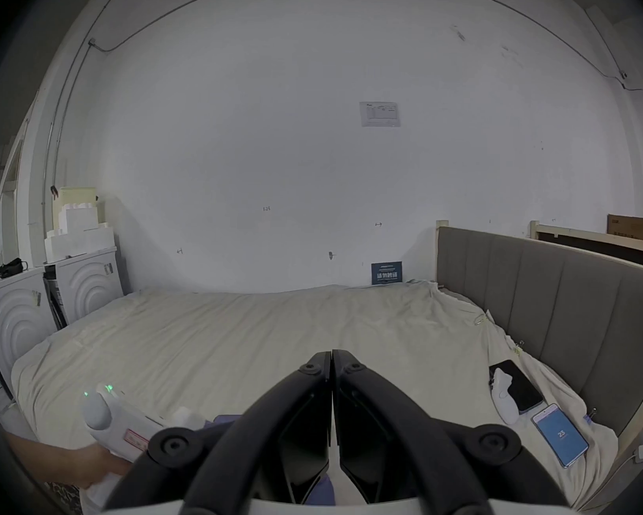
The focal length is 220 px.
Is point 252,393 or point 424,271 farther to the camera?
point 424,271

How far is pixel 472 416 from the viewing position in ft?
0.976

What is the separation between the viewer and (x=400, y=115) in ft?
3.442

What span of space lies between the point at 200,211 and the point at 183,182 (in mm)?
242

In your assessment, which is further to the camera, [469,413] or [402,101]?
[402,101]

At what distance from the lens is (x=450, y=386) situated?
39.3cm

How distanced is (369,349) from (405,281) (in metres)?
0.725

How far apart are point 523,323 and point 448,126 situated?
1.157 meters

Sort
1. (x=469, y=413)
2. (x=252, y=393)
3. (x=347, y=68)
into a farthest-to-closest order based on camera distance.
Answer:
(x=347, y=68) > (x=252, y=393) > (x=469, y=413)

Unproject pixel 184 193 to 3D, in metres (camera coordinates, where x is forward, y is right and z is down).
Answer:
(1.213, -0.866, -0.394)

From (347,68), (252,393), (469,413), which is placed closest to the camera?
(469,413)

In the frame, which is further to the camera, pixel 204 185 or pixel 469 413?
pixel 204 185

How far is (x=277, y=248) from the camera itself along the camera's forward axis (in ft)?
4.056

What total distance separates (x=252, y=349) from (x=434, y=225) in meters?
1.103

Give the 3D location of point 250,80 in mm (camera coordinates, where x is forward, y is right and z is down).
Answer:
(1054, -458, -1077)

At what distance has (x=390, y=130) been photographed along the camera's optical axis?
1.073m

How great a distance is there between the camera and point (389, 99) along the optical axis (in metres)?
1.032

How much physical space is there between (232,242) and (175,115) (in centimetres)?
100.6

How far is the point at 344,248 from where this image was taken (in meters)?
1.214

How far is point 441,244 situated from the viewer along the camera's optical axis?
3.337ft

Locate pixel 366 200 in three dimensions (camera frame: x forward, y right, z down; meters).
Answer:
(1.158, 0.241, -0.307)

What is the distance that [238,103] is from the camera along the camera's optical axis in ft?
3.574

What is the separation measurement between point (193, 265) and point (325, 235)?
0.864 metres
